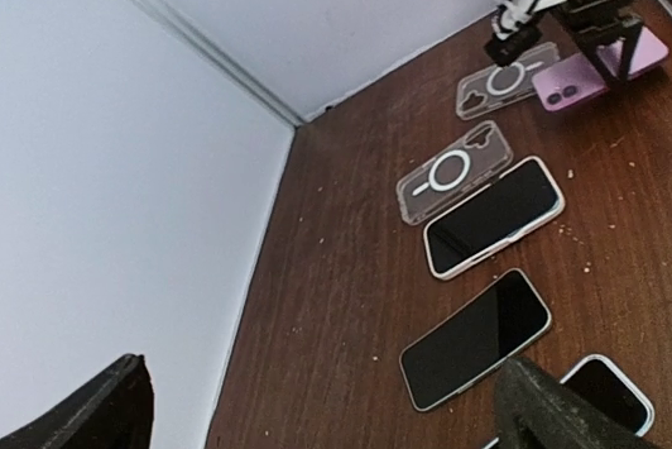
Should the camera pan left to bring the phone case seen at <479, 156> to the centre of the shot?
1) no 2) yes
1
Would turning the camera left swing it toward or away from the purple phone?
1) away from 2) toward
1
